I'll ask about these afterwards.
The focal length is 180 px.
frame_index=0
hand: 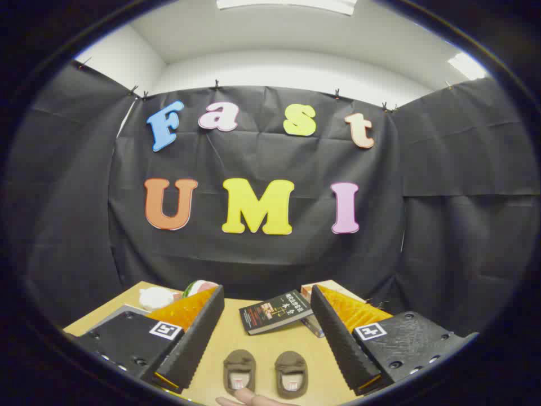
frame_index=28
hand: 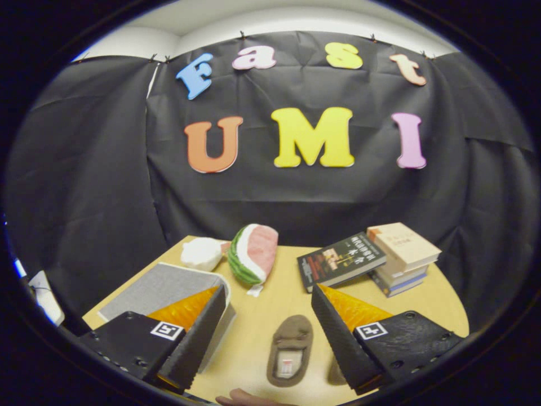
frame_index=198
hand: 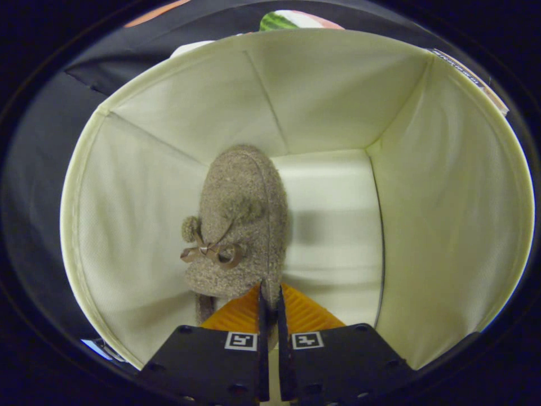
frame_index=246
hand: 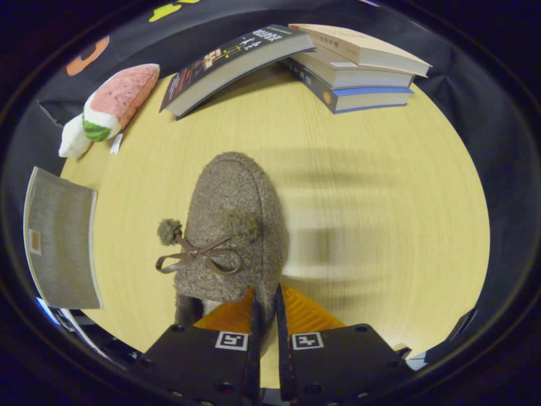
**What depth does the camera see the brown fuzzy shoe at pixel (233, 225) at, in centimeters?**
12.6 cm

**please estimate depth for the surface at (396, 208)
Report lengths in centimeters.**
16.5 cm

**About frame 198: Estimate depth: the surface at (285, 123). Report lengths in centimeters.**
12.9 cm

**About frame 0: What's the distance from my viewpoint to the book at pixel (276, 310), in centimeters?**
54.2 cm

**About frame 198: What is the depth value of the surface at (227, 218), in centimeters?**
13.4 cm

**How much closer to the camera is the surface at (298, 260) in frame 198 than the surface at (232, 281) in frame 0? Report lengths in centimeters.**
67.6 cm

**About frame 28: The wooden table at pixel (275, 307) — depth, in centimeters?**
41.1 cm

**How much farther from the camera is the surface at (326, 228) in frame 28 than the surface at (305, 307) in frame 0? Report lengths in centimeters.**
28.2 cm

